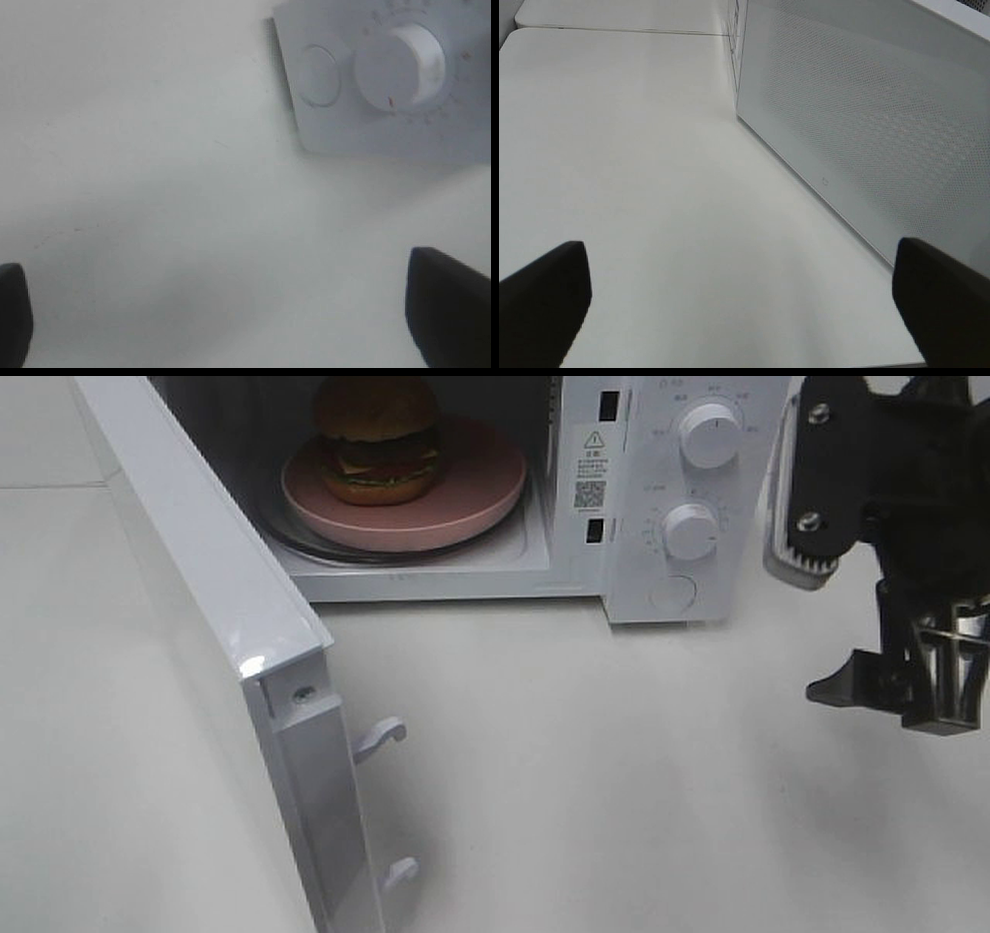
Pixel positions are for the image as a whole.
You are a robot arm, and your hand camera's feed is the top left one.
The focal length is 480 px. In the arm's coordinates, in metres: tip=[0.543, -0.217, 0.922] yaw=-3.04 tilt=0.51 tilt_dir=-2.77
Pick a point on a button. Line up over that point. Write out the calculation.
Button: pixel (320, 75)
Going straight down, the gripper lands at: (67, 174)
Error right in the picture ≈ 0.138 m
Error up in the picture ≈ 0.050 m
Picture right, in the arm's axes = (cos(yaw), sin(yaw)) = (cos(-3.04), sin(-3.04)) = (-0.995, -0.101)
Picture up, in the arm's axes = (-sin(yaw), cos(yaw)) = (0.101, -0.995)
Move = error right × picture right + error up × picture up = 0.138 × (-0.995, -0.101) + 0.050 × (0.101, -0.995) = (-0.132, -0.064) m
New position = tip + move = (0.543, -0.217) + (-0.132, -0.064) = (0.411, -0.281) m
Distance to move = √((-0.132)² + (-0.064)²) = 0.147 m
Already lined up (within 0.02 m)? 0.147 ≥ 0.02, so no
